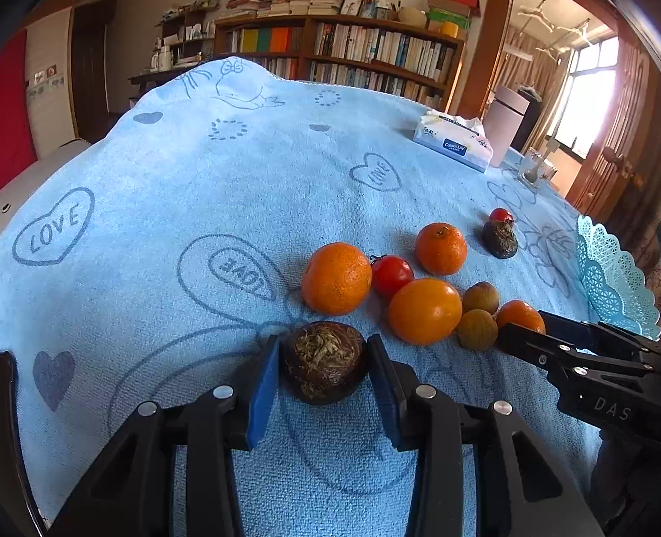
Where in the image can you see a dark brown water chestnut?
(324, 362)

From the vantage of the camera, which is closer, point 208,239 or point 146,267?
point 146,267

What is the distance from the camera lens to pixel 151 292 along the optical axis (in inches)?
4.90

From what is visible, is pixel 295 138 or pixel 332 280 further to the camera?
pixel 295 138

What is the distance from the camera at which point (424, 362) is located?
5.14 inches

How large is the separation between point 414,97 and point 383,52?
0.961 ft

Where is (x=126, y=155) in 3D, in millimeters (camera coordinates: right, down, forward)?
(-180, -102, 166)

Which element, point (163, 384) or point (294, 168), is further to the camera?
point (294, 168)

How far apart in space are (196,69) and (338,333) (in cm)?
41.2

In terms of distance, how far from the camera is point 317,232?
18.6cm

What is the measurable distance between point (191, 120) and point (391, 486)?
0.366m

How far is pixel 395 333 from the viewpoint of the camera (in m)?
0.140

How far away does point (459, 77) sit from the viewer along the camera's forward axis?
3.261ft

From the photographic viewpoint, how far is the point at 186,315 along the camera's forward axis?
12.2 cm

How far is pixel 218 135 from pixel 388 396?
0.307 metres

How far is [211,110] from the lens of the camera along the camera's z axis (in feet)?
0.896

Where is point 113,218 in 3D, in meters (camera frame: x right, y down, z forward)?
(-0.156, -0.037, 0.139)

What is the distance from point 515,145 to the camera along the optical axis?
3.300 meters
